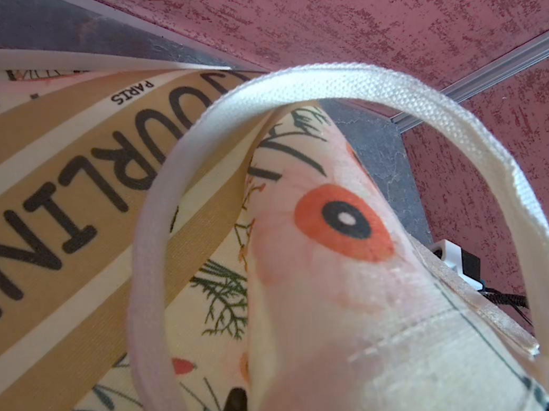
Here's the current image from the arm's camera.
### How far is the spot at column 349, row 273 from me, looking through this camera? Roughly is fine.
Approximately 9 cm.

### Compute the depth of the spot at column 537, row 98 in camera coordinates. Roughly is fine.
Around 71 cm.

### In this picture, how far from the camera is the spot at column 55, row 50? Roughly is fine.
31 cm or so.

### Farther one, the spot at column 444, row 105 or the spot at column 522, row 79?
The more distant is the spot at column 522, row 79.

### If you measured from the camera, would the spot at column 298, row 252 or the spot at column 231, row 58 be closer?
It's the spot at column 298, row 252.

